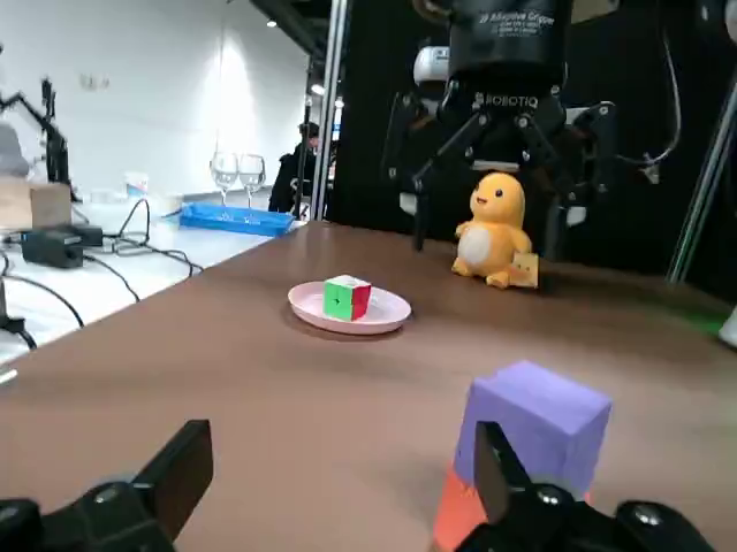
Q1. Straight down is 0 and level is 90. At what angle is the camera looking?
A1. ~75°

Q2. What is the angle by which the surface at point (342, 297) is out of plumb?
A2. ~6°

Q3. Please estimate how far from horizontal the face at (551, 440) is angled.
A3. ~88°

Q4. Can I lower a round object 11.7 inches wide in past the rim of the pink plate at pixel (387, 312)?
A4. no

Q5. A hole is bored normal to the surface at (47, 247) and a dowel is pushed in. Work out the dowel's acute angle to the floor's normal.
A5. ~84°

